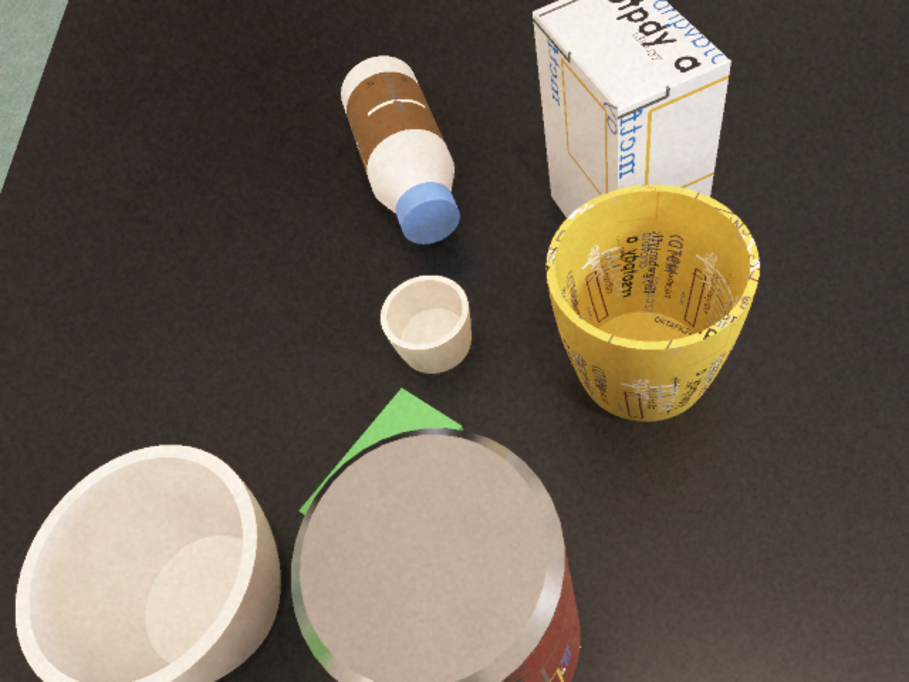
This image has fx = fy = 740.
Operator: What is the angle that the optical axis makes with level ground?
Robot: 56 degrees.
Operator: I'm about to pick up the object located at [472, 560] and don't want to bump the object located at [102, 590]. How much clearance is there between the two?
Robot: 3 centimeters.
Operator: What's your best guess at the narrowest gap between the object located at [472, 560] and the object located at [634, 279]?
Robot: 6 centimeters.
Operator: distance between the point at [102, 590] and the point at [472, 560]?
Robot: 18 centimeters.
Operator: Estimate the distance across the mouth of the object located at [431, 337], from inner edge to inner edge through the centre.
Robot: 4 centimeters.
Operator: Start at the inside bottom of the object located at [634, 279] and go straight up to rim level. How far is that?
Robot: 7 centimeters.
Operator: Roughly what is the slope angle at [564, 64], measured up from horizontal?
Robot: 90 degrees.
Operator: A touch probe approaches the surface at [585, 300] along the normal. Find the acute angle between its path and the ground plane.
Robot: 9 degrees.
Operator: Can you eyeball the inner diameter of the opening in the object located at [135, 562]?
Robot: 8 centimeters.
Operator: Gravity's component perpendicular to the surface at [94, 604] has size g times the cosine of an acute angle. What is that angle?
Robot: 75 degrees.
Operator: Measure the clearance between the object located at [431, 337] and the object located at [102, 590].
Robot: 9 centimeters.
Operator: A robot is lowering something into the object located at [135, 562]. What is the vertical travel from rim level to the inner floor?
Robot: 5 centimeters.
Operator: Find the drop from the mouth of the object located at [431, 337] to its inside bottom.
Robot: 2 centimeters.
